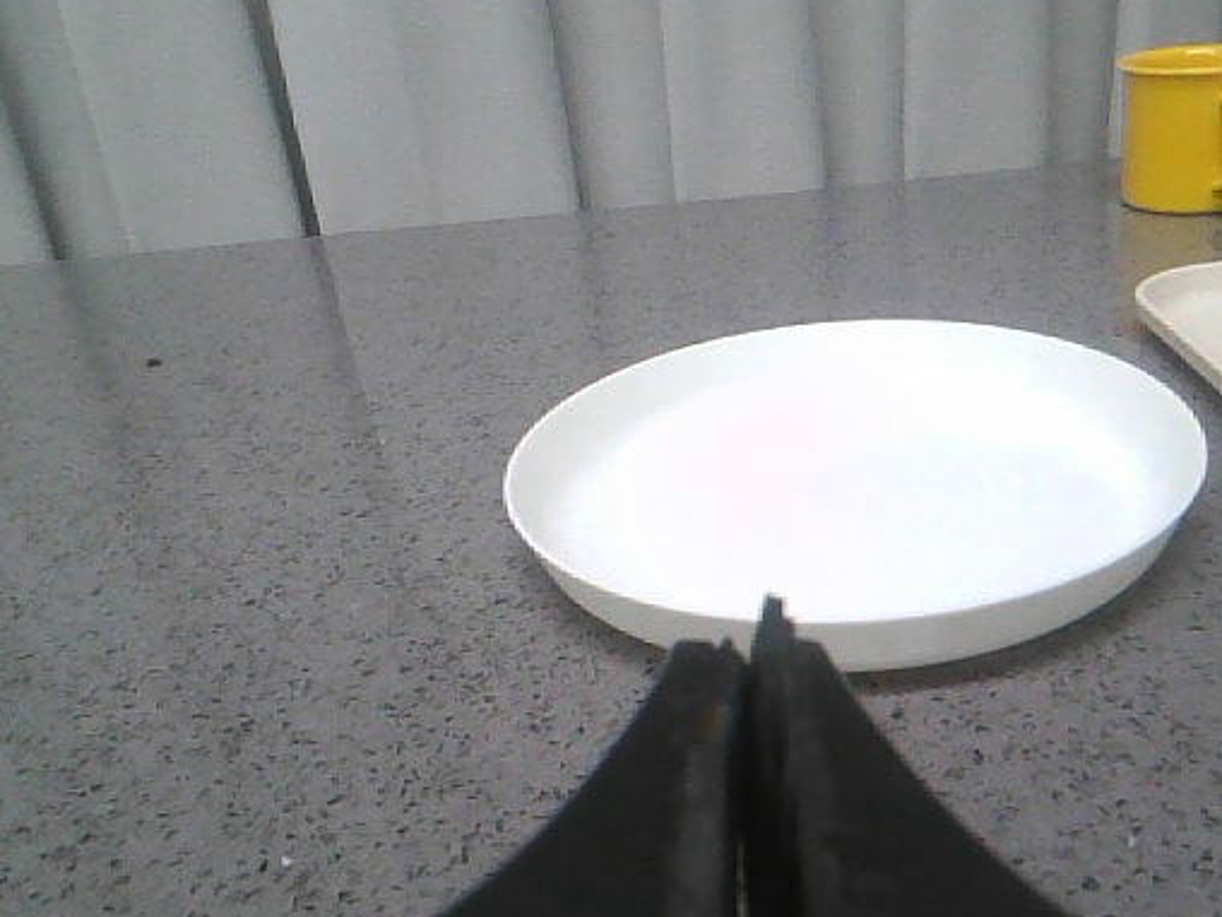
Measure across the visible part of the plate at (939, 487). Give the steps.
Actual size: about 17.1 cm
Edge pixels: (506, 495), (1191, 495)
Size in pixels = 1191 - 506 = 685 px
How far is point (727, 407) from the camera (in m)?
0.385
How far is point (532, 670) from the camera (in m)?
0.270
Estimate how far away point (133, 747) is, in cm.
25.8
